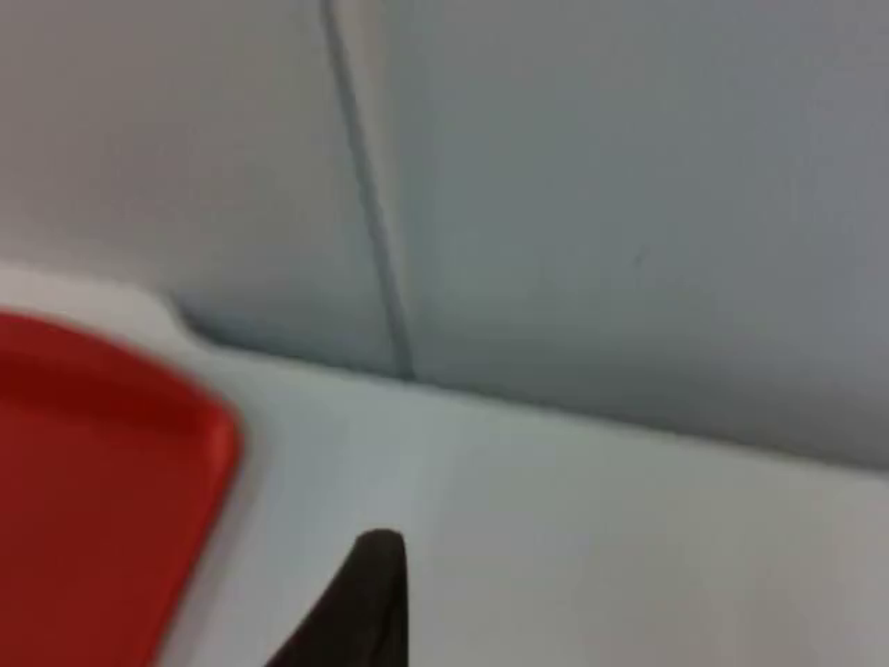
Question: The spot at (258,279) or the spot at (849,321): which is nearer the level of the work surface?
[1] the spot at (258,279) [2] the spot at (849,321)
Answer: [1]

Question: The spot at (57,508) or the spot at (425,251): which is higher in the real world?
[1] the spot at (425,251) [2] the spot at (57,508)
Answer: [1]

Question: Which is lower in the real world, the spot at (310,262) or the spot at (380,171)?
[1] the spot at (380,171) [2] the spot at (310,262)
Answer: [2]

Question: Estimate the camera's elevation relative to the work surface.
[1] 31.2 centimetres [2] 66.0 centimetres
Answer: [1]

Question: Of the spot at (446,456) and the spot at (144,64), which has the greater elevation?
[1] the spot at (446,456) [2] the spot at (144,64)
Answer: [2]

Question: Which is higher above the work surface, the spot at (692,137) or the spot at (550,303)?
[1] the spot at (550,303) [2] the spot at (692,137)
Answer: [2]

